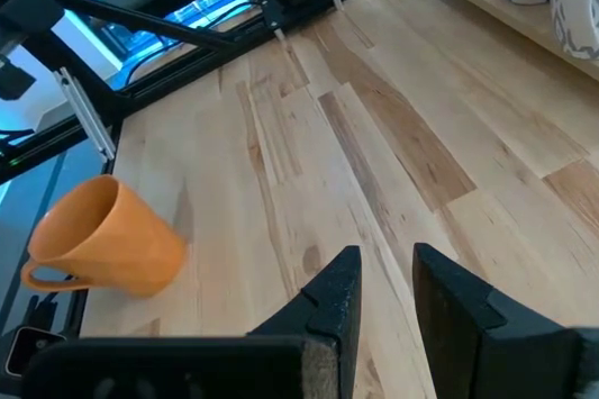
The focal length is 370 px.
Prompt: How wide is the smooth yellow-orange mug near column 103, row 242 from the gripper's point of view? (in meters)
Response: The width of the smooth yellow-orange mug near column 103, row 242 is 0.108 meters.

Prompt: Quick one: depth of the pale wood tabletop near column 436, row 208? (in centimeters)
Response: The distance from the camera to the pale wood tabletop near column 436, row 208 is 30.6 centimeters.

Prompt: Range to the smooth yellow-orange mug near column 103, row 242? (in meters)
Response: From the lens, the smooth yellow-orange mug near column 103, row 242 is about 0.290 meters away.

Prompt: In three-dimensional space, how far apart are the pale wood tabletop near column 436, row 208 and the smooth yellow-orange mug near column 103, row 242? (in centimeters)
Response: The distance from the pale wood tabletop near column 436, row 208 to the smooth yellow-orange mug near column 103, row 242 is 27.2 centimeters.

